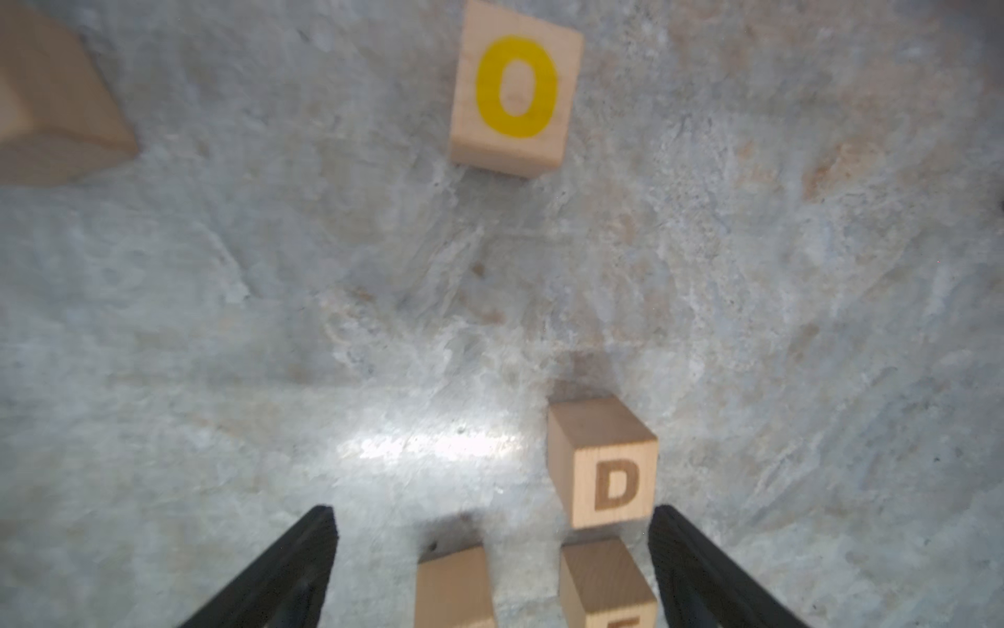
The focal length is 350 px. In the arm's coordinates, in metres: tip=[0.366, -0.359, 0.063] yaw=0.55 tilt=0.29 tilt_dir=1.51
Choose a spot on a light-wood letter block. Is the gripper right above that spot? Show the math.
Light-wood letter block: pixel (455, 585)
Spot straight below the gripper: (475, 427)
Error right in the picture: about -0.011 m
Error up in the picture: about -0.056 m
Picture right, in the arm's axes = (cos(yaw), sin(yaw)) = (cos(0.55), sin(0.55)) = (0.853, 0.523)
Picture up, in the arm's axes = (-sin(yaw), cos(yaw)) = (-0.523, 0.853)
Move = error right * picture right + error up * picture up = -0.011 * (0.853, 0.523) + (-0.056) * (-0.523, 0.853) = (0.020, -0.054) m
New position = tip + move = (0.366, -0.359) + (0.020, -0.054) = (0.386, -0.413) m
Distance to move = sqrt(0.020^2 + (-0.054)^2) = 0.058 m
Lined up (within 0.02 m)? 0.058 >= 0.02, so no
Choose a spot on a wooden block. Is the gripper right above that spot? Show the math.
Wooden block: pixel (521, 55)
Spot straight below the gripper: (475, 427)
Error right in the picture: about 0.010 m
Error up in the picture: about 0.110 m
Picture right, in the arm's axes = (cos(yaw), sin(yaw)) = (cos(0.55), sin(0.55)) = (0.853, 0.523)
Picture up, in the arm's axes = (-sin(yaw), cos(yaw)) = (-0.523, 0.853)
Move = error right * picture right + error up * picture up = 0.010 * (0.853, 0.523) + 0.110 * (-0.523, 0.853) = (-0.049, 0.099) m
New position = tip + move = (0.366, -0.359) + (-0.049, 0.099) = (0.317, -0.260) m
Distance to move = sqrt((-0.049)^2 + 0.099^2) = 0.110 m
Lined up (within 0.02 m)? 0.110 >= 0.02, so no
